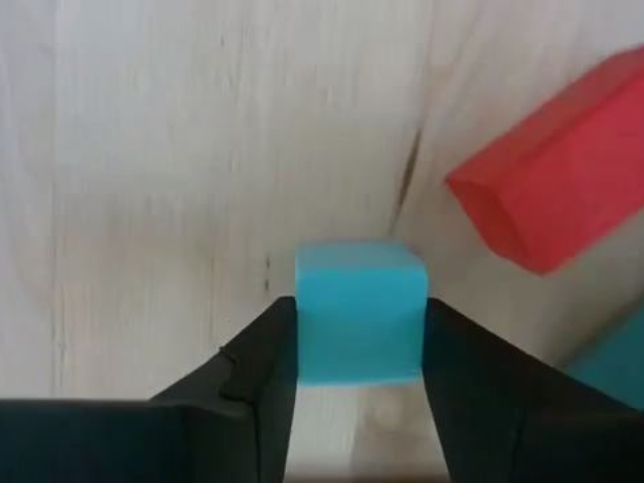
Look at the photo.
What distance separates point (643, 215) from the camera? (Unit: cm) Around 15 cm.
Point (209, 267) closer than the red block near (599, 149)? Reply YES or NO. NO
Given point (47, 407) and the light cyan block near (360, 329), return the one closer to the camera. Point (47, 407), it seems.
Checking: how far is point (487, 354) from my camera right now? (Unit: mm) Depth: 74 mm.
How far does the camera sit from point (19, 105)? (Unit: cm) 12 cm.
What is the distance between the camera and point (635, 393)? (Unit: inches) It's roughly 4 in from the lens.
